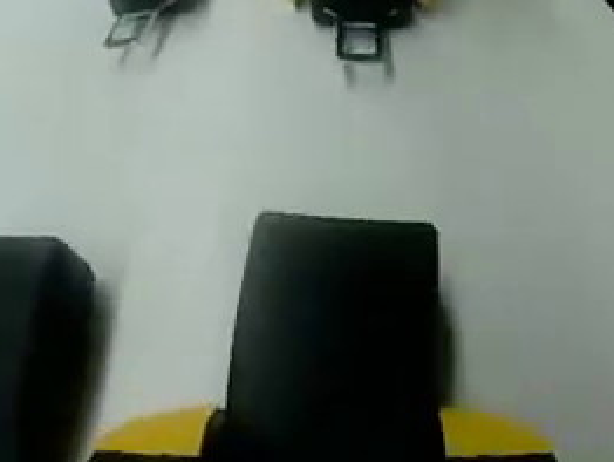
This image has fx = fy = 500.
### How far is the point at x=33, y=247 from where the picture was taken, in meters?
Around 0.132 meters.

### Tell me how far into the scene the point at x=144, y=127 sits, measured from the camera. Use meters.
Close to 0.200 meters.

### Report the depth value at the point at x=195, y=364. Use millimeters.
Close to 143 millimeters.

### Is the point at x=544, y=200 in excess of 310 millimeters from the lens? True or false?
False.

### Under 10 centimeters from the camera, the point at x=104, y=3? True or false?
False.

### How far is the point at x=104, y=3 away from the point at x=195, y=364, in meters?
0.237 meters

